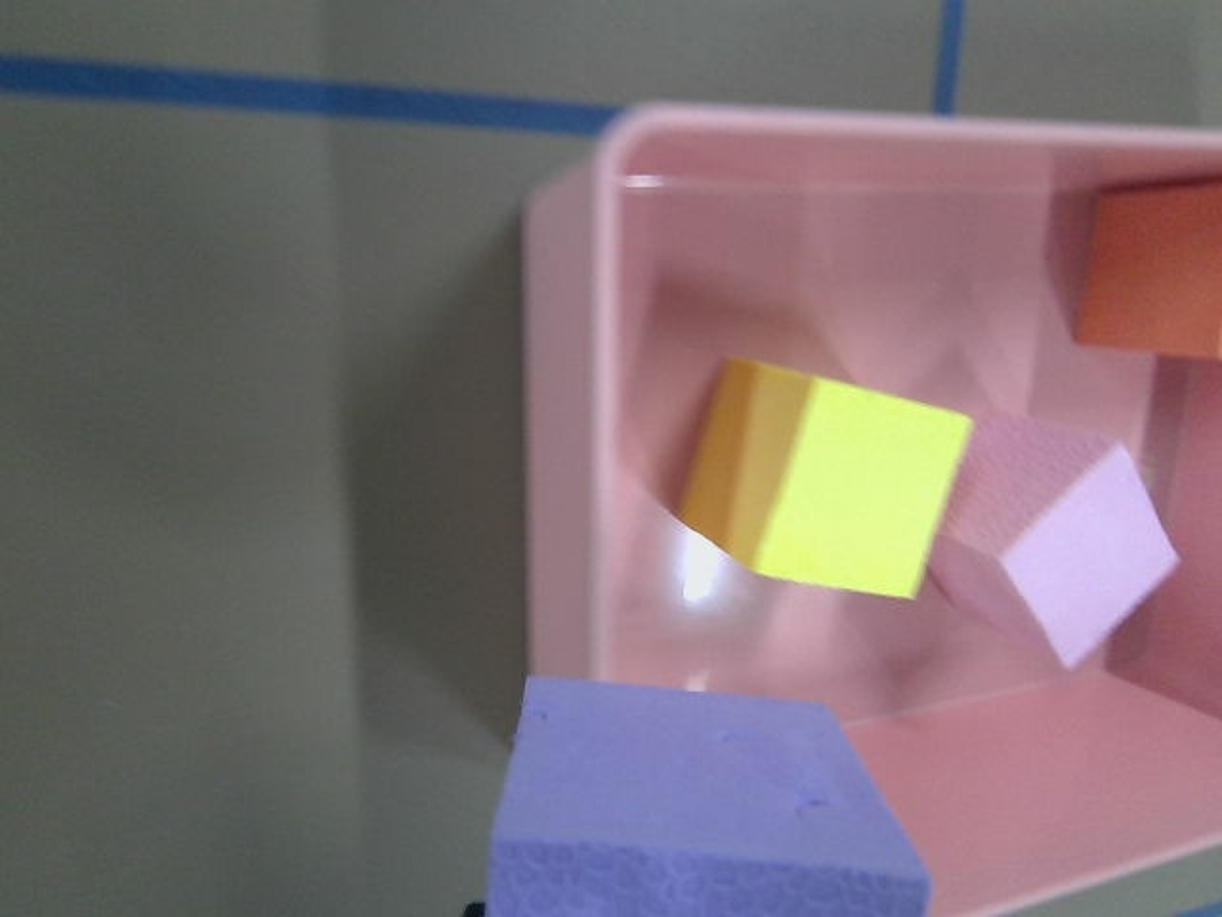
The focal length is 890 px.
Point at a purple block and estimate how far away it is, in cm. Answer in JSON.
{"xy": [787, 812], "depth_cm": 11.5}
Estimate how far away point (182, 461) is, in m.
0.268
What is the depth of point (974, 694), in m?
0.396
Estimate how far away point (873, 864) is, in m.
0.105
